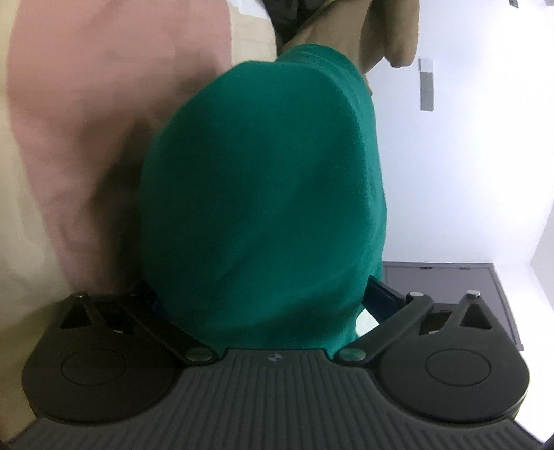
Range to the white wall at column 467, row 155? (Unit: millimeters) 1434mm.
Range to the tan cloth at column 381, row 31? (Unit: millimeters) 323mm.
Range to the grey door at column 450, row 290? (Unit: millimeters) 1745mm.
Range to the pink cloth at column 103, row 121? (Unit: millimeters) 89mm.
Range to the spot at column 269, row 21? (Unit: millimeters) 240mm.
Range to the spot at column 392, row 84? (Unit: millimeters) 1339mm.
